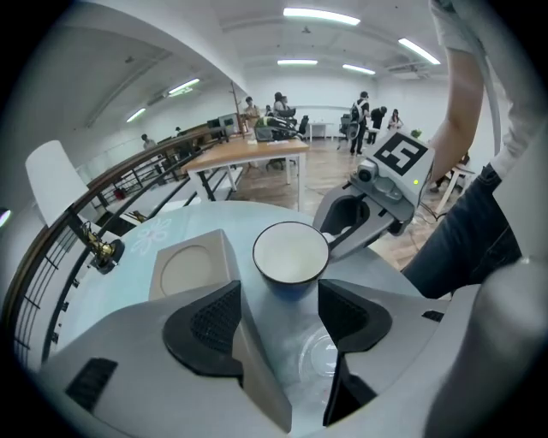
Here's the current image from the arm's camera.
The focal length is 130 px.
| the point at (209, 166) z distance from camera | 88.4 centimetres |
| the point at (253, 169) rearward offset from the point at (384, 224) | 257.4 centimetres |
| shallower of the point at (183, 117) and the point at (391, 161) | the point at (391, 161) |
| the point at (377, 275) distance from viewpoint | 17.1 centimetres |
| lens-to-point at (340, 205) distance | 17.7 centimetres |
